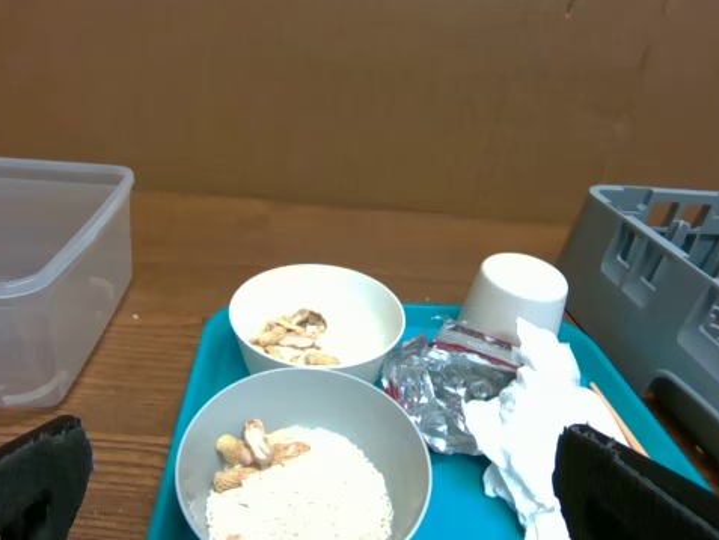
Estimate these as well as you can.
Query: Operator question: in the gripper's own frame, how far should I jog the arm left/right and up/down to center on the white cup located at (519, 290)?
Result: In gripper coordinates, pointing the fingers straight at the white cup located at (519, 290) calls for a shift of 0.125 meters to the right and 0.077 meters down.
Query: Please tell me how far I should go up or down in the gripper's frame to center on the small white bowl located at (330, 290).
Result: It's 0.113 meters down.
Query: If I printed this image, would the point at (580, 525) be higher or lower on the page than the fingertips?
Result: In the image, the point at (580, 525) appears lower than the fingertips.
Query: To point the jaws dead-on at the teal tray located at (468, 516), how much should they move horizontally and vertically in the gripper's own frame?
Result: It's 0.078 meters to the right and 0.161 meters down.
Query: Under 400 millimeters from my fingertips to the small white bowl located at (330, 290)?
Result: Yes.
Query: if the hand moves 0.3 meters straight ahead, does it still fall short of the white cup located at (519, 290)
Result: No.
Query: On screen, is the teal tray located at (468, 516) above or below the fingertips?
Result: The teal tray located at (468, 516) appears below the fingertips in the picture.
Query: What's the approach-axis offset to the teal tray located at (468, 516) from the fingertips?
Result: 0.105 meters more.
